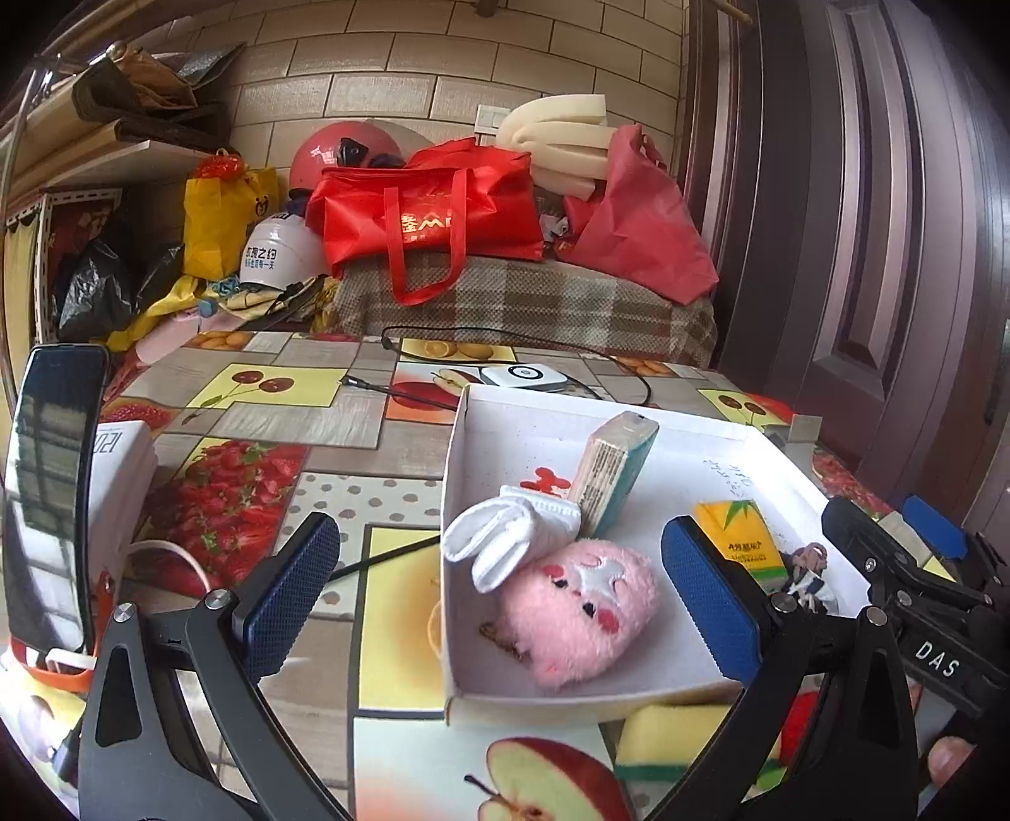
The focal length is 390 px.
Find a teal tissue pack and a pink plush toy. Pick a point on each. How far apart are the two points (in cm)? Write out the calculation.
Teal tissue pack: pixel (616, 471), depth ≈ 19.4 cm
Pink plush toy: pixel (581, 619), depth ≈ 13.6 cm
Difference across the image ≈ 5.9 cm
Depth difference = 19.4 - 13.6 = 5.8 cm
Total distance = √(difference across the image² + depth difference²) = √(5.9² + 5.8²) = 8.3 cm
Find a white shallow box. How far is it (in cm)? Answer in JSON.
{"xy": [695, 436], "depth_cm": 34.5}
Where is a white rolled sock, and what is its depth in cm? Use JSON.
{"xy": [505, 537], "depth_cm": 14.9}
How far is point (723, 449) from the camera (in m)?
0.35
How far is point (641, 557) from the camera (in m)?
0.17
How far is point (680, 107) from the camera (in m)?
0.77
